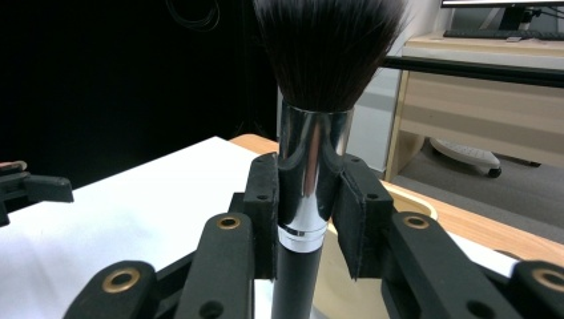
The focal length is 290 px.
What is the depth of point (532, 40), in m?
1.107
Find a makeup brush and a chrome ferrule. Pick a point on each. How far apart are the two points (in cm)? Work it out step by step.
Makeup brush: pixel (327, 36), depth ≈ 6.2 cm
Chrome ferrule: pixel (314, 130), depth ≈ 7.8 cm
Offset in the image plane ≈ 1.9 cm
Depth offset = 7.8 - 6.2 = 1.6 cm
Total distance = sqrt(offset in the image plane^2 + depth offset^2) = sqrt(1.9^2 + 1.6^2) = 2.5 cm
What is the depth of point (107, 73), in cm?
120.0
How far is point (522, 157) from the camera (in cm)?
115.5
